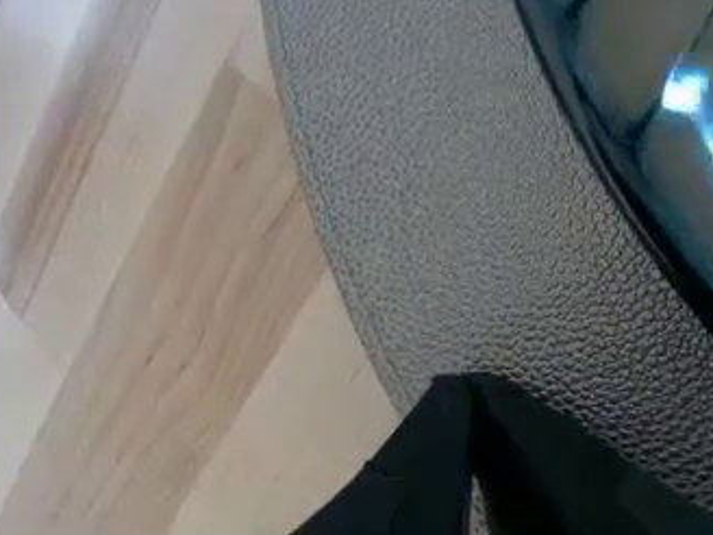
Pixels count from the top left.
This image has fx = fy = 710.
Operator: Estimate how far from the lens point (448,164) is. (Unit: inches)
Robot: 3.9 in
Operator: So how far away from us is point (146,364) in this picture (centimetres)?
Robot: 13.4 cm
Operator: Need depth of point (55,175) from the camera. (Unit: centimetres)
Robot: 14.7 cm
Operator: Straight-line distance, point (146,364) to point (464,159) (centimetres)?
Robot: 7.3 cm
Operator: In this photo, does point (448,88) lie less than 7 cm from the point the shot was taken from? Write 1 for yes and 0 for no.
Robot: 0
